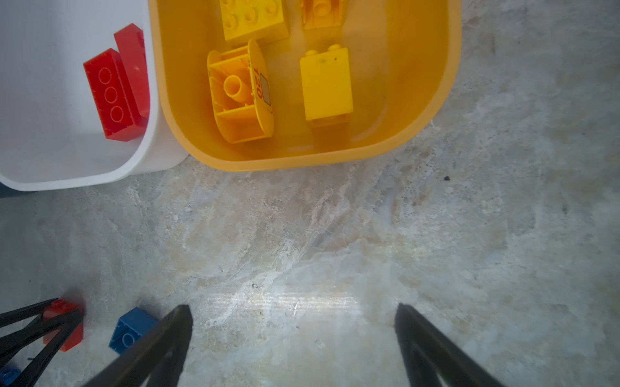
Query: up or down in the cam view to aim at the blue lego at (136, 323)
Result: Down.
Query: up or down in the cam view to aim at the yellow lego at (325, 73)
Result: Up.
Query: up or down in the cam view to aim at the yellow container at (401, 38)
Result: Up.
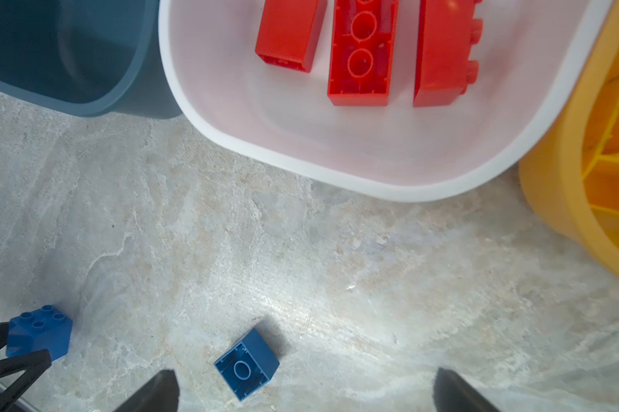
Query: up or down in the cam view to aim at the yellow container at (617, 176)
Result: Up.
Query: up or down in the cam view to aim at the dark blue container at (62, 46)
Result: Up.
